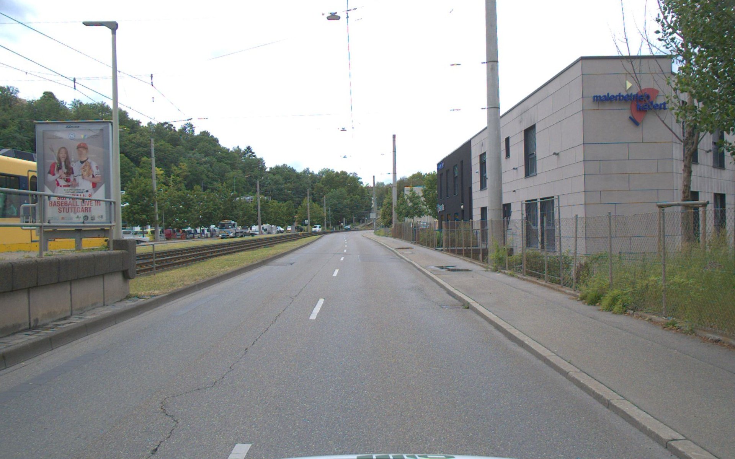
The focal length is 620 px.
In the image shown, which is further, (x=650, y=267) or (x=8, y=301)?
(x=650, y=267)

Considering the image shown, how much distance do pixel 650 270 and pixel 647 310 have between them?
2.51 feet

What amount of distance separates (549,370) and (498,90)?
19.5 meters

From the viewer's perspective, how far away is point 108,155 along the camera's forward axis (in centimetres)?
1190

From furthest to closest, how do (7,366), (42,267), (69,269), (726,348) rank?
(69,269)
(42,267)
(726,348)
(7,366)

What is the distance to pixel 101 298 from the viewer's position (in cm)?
1051

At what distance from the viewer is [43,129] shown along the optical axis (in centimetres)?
1140

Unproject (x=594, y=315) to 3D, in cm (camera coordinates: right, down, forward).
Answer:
(364, 141, 1018)

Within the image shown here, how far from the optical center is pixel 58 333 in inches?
310

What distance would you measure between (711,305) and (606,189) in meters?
15.8

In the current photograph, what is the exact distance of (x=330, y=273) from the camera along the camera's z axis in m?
20.4

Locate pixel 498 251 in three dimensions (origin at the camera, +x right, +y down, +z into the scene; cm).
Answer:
(410, 81, 2018)

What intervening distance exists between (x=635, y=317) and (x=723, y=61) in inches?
156

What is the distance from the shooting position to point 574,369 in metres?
6.64

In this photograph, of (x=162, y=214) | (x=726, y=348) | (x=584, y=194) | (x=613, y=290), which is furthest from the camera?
(x=162, y=214)

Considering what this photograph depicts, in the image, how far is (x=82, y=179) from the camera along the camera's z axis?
11.9 meters

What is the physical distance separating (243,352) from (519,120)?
2697 centimetres

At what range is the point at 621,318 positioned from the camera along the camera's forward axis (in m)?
9.67

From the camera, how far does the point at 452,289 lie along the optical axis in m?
15.4

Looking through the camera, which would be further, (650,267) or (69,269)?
(650,267)

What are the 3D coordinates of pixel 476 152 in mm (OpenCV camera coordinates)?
(7215, -4896, 43421)

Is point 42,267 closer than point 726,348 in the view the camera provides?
No

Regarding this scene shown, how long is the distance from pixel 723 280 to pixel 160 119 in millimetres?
21727
